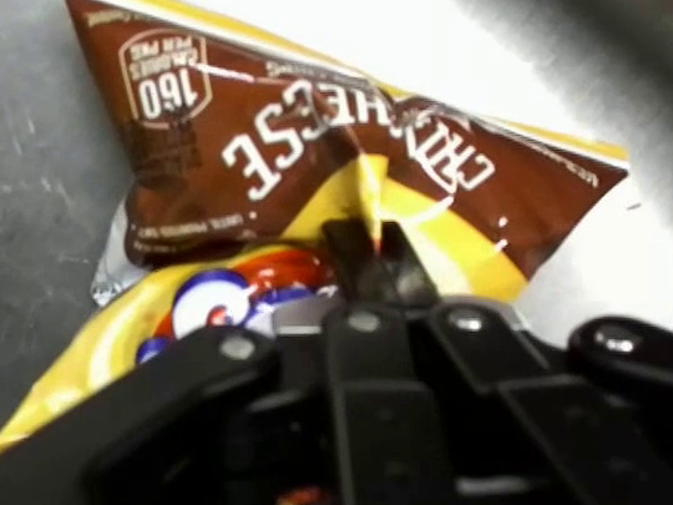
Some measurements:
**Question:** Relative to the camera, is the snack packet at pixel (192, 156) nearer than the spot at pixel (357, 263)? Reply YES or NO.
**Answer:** NO.

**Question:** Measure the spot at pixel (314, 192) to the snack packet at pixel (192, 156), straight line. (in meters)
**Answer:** ~0.027 m.

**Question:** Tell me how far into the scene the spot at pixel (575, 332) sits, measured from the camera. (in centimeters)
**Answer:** ~13.5 cm.

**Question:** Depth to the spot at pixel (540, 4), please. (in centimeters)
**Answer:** ~22.5 cm.

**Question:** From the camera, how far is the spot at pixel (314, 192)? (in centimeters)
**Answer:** ~18.7 cm.

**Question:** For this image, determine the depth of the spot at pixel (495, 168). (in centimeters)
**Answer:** ~19.8 cm.

